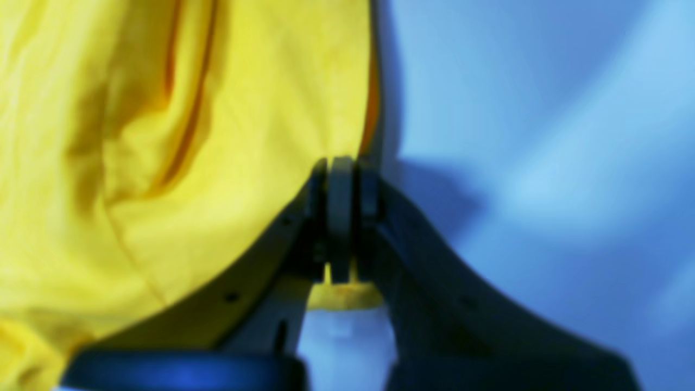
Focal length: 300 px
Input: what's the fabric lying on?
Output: The fabric is lying on a smooth blue surface.
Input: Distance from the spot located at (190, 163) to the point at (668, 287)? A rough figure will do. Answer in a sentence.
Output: Taking depth into account, the point at (668, 287) and the spot located at (190, 163) are 21 cm apart.
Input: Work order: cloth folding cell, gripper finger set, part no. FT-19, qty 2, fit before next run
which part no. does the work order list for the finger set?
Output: The work order lists part no. FT-19.
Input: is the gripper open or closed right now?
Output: Closed, or nearly so
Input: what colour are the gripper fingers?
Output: The gripper fingers are black.
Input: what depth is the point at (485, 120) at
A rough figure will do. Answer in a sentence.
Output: The estimated depth of the point at (485, 120) from the camera is 12 cm.
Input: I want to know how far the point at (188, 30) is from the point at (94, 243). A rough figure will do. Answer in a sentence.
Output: The point at (94, 243) lies at a distance from the point at (188, 30) of about 10 cm.
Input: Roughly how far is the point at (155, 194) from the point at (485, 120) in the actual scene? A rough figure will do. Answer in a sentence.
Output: A string stretched from the point at (155, 194) to the point at (485, 120) would measure 15 cm.
